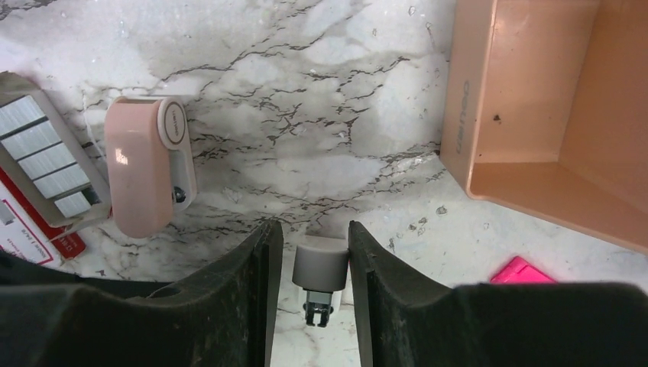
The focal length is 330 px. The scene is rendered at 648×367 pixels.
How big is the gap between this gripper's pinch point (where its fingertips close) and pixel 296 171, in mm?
46

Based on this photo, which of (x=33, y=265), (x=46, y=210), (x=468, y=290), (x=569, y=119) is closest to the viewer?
(x=468, y=290)

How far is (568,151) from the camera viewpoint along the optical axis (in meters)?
0.164

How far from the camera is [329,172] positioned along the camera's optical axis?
184mm

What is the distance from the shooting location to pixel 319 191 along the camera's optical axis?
189 mm

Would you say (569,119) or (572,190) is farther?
(569,119)

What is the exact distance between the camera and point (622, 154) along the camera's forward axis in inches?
5.17

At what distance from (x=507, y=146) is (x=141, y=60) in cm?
19.1

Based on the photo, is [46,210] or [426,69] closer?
[426,69]

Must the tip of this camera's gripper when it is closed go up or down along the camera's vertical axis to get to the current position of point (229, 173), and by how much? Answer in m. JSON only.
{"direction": "up", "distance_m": 0.025}

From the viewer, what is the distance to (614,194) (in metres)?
0.135

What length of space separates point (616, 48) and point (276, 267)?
16.4 cm

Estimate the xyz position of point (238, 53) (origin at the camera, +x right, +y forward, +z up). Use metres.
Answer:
(-0.043, 0.162, 0.064)

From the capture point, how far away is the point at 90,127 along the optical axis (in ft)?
0.594

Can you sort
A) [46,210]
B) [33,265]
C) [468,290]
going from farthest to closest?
[46,210] → [33,265] → [468,290]

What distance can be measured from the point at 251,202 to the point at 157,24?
0.335ft

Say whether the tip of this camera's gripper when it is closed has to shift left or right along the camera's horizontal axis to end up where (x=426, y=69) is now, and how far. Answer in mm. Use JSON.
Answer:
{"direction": "right", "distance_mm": 54}

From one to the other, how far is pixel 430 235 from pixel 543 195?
0.071 metres

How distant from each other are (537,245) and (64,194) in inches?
11.08

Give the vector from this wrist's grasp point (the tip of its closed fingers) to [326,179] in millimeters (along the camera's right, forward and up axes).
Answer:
(6, 37, 22)

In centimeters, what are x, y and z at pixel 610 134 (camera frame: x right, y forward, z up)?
(11.9, 13.7, 2.1)

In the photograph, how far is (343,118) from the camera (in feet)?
0.564

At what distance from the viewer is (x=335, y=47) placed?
15.8 cm

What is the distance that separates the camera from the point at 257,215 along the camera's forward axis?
198 millimetres

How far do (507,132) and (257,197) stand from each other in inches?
5.45

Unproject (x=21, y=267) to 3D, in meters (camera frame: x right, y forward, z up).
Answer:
(-0.125, 0.135, -0.034)
